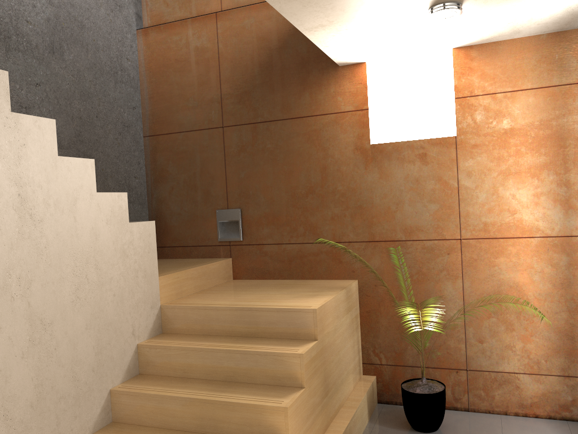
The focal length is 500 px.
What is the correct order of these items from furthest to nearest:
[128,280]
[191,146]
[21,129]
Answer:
[191,146], [128,280], [21,129]

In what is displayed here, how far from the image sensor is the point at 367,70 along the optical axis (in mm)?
3696

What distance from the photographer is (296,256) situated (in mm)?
3923

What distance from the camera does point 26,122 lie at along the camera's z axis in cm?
232

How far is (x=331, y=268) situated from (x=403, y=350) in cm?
80

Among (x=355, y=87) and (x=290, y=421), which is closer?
(x=290, y=421)

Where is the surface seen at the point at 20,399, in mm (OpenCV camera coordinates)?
(-1193, 810, 2221)

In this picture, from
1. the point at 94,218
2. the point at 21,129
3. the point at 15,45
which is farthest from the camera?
the point at 15,45

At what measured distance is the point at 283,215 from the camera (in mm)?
3945

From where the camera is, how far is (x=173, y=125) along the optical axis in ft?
14.0

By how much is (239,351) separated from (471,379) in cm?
177

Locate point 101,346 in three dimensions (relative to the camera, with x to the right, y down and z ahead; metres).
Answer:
(-1.01, 0.70, 2.70)

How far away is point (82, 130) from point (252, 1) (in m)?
1.70

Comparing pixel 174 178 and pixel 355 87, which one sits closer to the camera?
pixel 355 87

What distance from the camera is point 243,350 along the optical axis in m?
2.72

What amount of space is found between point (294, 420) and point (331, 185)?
73.1 inches

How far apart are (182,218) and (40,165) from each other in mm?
1943

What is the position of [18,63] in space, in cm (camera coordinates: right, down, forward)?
(-174, -99, 323)

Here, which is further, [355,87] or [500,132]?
[355,87]

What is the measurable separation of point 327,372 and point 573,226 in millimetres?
1834

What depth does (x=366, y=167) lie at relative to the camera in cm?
369

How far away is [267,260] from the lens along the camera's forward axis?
4.01 meters

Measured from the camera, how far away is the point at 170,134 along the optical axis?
4.29 metres
